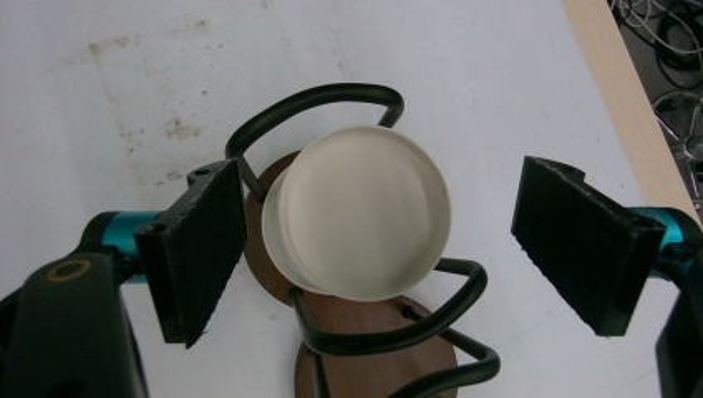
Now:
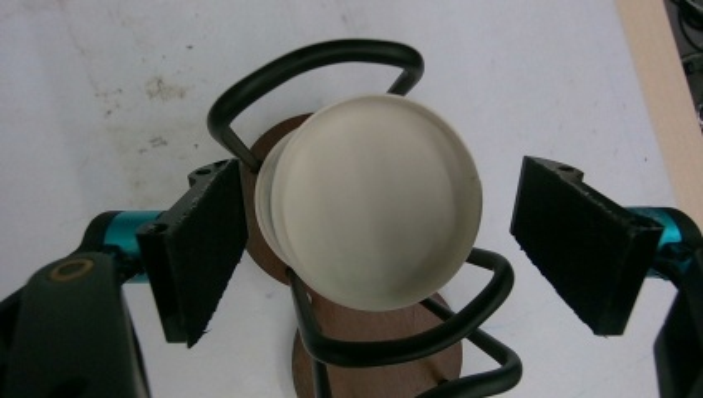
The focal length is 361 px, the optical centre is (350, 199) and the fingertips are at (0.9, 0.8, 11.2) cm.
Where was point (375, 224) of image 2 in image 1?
[365, 230]
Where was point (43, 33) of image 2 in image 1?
[79, 84]
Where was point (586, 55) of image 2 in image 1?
[559, 93]
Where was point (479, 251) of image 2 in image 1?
[458, 260]
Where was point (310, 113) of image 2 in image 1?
[311, 141]
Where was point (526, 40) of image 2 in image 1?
[504, 82]
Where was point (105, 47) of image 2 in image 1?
[131, 94]
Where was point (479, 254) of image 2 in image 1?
[458, 263]
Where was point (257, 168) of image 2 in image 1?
[263, 197]
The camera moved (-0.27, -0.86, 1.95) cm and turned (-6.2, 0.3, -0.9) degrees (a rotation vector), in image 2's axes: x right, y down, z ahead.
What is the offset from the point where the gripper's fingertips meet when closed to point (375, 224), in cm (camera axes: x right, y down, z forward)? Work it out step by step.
In image 1: (365, 230)
Lens distortion: small
Without the rotation = (365, 230) rotated by (6.2, -0.3, 0.9) degrees = (363, 191)
Parallax in y = 191 - 224 = -33 px
Pixels from centre = 191 - 199 = -8 px
Depth = (focal length * move down - pixels from centre * move ahead) / parallax = (361 * (-0.86) - (-8) * 1.95) / (-33) = (-310.46 - (-15.6)) / (-33) = -294.86 / (-33) = 8.9 cm
Right of the camera = (x - centre x) * depth / focal length = (375 - 350) * 8.9 / 361 = 0.6 cm
Down from the camera = (y - centre y) * depth / focal length = (224 - 199) * 8.9 / 361 = 0.6 cm
Offset = (right, down, depth) - fingertips = (0.6, 0.6, 8.9) - (0.9, 0.8, 11.2) = (-0.3, -0.2, -2.3) cm
Between the fingers? yes
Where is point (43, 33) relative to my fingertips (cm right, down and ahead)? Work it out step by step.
In image 1: (79, 84)
Lens distortion: small, but the parallax is too slight for a reliable depth
Estimated depth: about 19.7 cm
Right of the camera: about -16.9 cm
Down from the camera: about -9.1 cm
Offset = (right, down, depth) - fingertips = (-16.9, -9.1, 19.7) - (0.9, 0.8, 11.2) = (-17.8, -9.9, 8.5) cm
Between the fingers? no
